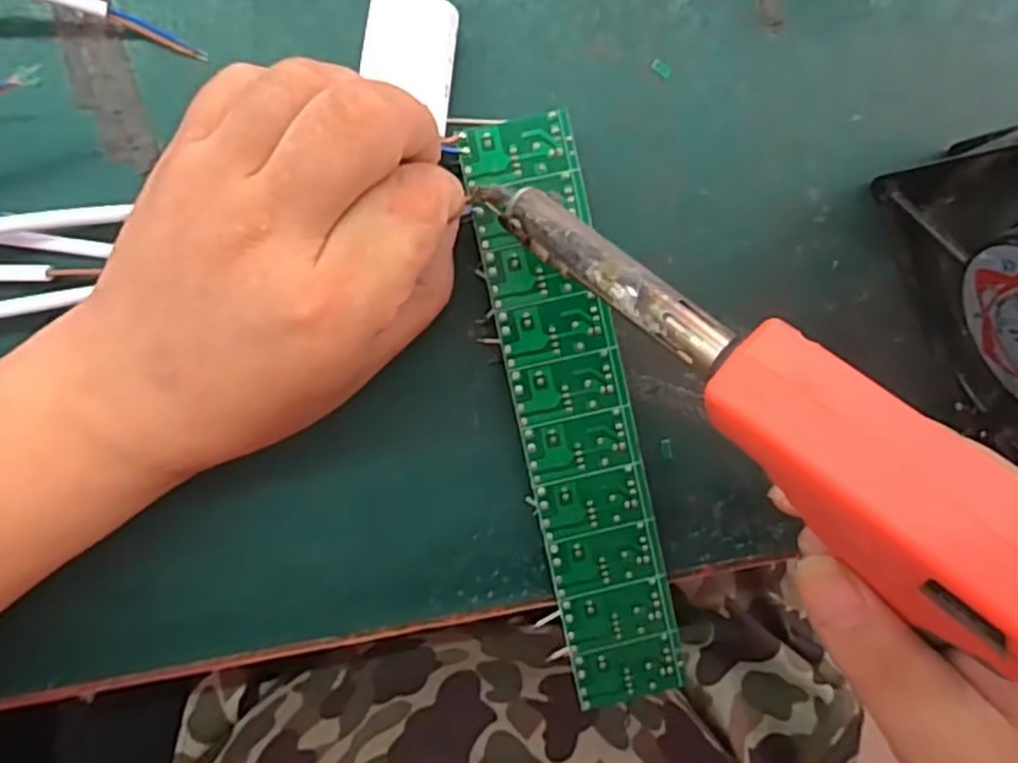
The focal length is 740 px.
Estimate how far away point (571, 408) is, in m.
0.25
